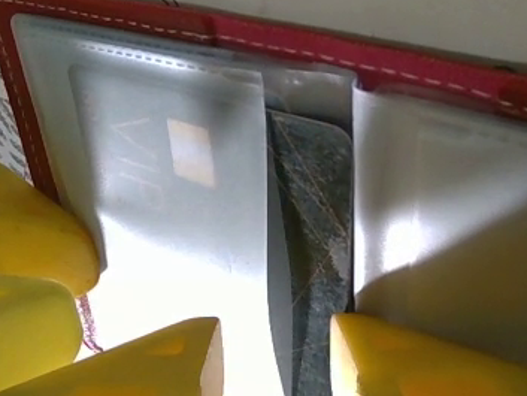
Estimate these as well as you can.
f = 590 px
how to center the jaws on the dark patterned card at (312, 194)? left or right, up or down, how much
=> Right: 5 millimeters; up: 25 millimeters.
